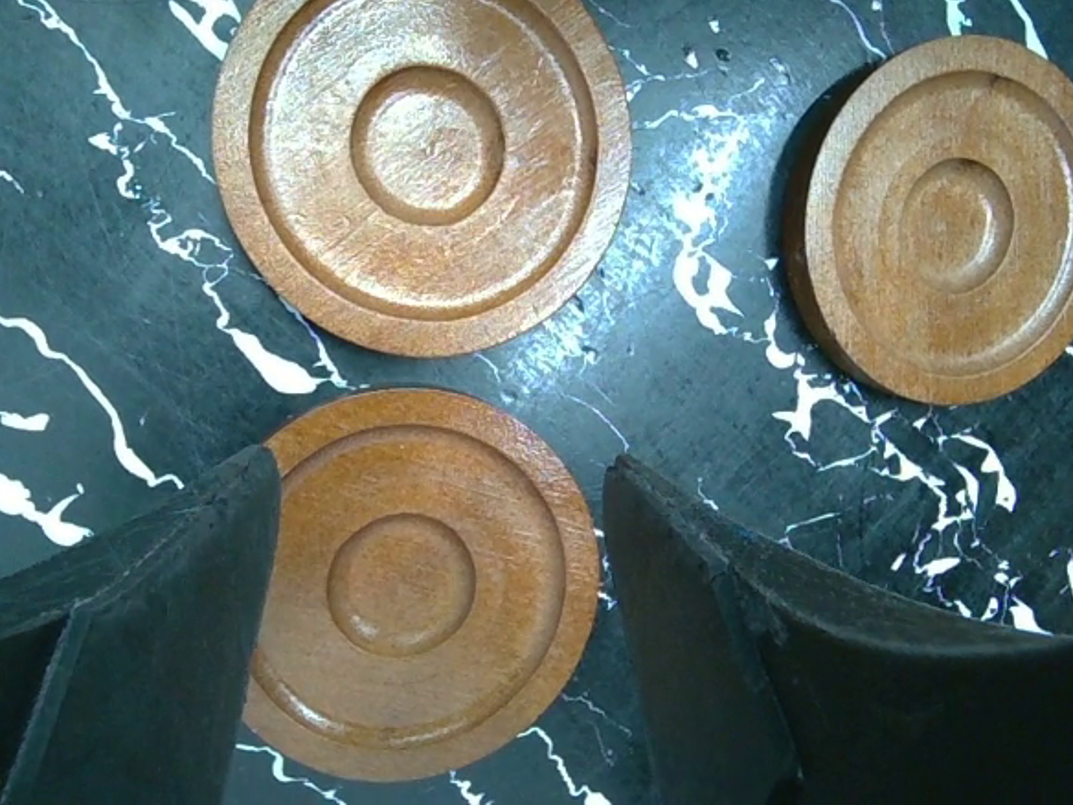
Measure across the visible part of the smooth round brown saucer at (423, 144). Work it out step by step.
True span ≈ 10.7 cm
Edge pixels: (214, 139), (629, 139)
Apparent span = 629 - 214 = 415 px
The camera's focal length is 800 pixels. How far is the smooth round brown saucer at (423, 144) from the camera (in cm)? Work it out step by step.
Distance = focal length * true span / apparent span = 800 * 10.7 / 415 = 20.6 cm
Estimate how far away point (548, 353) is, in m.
0.226
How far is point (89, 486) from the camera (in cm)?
20.6
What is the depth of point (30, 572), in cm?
9.0
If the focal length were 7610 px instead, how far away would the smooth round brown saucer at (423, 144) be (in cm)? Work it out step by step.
Distance = focal length * true span / apparent span = 7610 * 10.7 / 415 = 196.2 cm
